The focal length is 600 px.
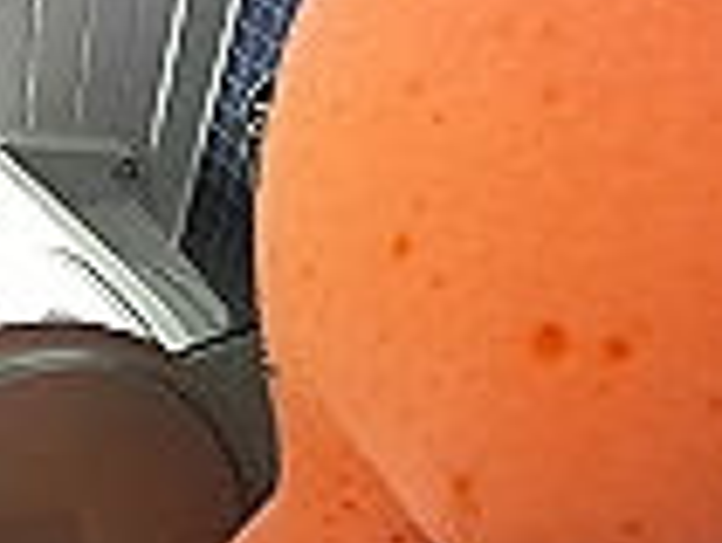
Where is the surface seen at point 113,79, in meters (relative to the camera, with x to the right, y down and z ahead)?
(-0.406, -0.317, 1.014)

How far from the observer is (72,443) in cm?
16.2

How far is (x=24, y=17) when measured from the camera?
888 millimetres

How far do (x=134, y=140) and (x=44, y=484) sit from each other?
104.6 centimetres

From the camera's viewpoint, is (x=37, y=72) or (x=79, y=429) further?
(x=37, y=72)

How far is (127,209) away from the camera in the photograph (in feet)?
3.566

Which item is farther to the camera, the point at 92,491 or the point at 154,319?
the point at 154,319

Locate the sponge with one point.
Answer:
[601, 271]

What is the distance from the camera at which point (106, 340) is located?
176mm

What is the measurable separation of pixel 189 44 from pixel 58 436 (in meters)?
1.019

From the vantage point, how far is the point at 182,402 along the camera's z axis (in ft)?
0.622

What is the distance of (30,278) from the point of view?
878 mm

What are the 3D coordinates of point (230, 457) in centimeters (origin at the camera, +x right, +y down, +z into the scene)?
(-4.3, 6.2, 20.0)

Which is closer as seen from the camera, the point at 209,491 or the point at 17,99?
the point at 209,491

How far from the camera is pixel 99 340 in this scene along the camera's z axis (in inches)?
6.86

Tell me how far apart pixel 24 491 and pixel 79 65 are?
0.970m

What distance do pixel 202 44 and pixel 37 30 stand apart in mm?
261

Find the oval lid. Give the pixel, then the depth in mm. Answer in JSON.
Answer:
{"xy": [17, 477], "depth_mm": 152}

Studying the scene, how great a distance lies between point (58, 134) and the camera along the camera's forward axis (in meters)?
1.015
